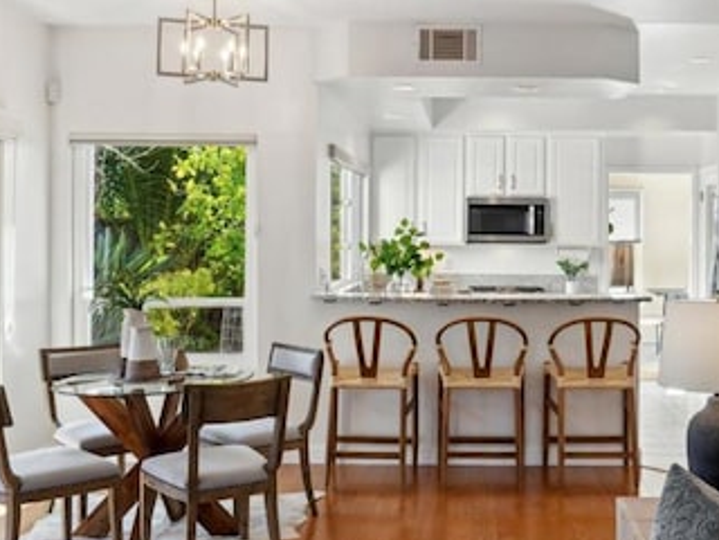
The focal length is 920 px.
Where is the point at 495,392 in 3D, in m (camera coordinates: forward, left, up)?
(5.51, -0.82, -0.74)

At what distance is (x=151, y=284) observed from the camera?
5932 millimetres

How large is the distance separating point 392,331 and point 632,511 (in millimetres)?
2773

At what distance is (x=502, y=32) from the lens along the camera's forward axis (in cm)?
523

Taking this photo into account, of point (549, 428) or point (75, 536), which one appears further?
point (549, 428)

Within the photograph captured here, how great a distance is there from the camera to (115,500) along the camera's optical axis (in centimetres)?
405

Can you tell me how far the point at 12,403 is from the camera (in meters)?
5.51

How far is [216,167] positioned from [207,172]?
63 mm

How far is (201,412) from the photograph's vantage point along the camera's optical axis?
11.6 feet

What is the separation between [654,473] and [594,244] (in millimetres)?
3560

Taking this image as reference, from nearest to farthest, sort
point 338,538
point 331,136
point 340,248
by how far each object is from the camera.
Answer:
point 338,538 → point 331,136 → point 340,248

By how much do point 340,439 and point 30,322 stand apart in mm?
1949

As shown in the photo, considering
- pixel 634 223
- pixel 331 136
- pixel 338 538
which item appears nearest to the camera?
pixel 338 538

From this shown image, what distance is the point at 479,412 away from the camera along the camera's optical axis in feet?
18.1

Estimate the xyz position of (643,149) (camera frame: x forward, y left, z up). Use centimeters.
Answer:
(861, -276, 117)

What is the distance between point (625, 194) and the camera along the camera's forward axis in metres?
9.82

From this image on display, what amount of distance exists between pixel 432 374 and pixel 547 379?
690 millimetres

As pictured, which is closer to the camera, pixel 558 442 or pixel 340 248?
pixel 558 442

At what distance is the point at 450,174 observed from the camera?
8631 millimetres

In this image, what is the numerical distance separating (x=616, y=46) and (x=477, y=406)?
2.29 meters

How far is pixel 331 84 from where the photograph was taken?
5.70 m

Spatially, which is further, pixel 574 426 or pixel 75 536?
pixel 574 426

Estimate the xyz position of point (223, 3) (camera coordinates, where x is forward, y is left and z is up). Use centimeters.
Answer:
(500, 72, 143)
